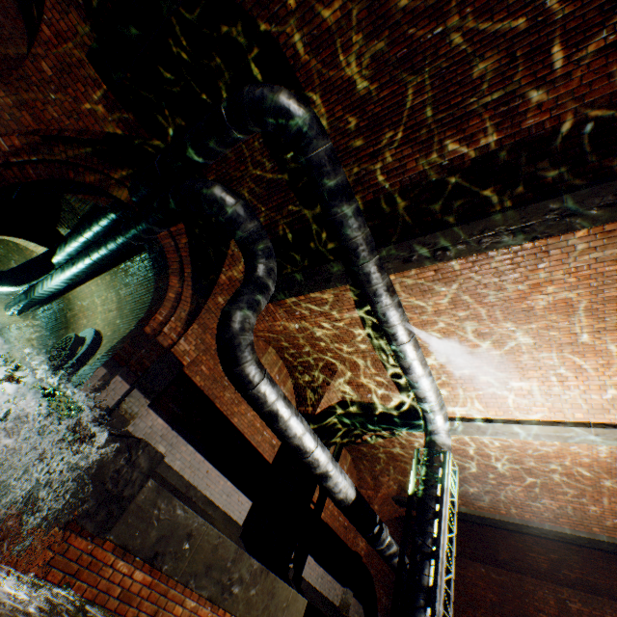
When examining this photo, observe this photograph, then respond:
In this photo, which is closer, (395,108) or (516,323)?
(395,108)

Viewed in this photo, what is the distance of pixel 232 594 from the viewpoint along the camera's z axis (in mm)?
4605

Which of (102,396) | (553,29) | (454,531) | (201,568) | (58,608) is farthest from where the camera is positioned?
(454,531)

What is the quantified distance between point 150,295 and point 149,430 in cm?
420

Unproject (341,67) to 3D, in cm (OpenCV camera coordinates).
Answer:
(48, -349, 445)

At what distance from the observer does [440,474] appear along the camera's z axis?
6695mm

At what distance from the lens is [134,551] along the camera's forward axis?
12.1ft

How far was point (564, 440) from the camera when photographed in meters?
6.64

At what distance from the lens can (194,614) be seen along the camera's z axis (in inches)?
164

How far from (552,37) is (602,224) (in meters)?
2.32

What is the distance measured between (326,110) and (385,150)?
113 cm

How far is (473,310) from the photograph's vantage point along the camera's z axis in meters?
6.04

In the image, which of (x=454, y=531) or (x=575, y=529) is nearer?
(x=454, y=531)

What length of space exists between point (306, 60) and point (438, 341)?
228 inches

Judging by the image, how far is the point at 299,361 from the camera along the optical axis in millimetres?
9383

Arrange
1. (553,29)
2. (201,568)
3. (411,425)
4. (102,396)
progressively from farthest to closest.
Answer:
(411,425) → (102,396) → (201,568) → (553,29)

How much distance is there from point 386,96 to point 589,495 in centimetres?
1074

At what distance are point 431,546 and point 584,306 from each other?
5103 millimetres

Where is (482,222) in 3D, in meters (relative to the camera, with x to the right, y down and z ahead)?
(2.58, -1.28, 4.58)

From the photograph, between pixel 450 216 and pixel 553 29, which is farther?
pixel 450 216

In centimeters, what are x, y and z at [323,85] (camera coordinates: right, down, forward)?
(23, -339, 468)

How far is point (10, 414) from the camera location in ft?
9.96

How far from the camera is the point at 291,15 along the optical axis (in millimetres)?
4215
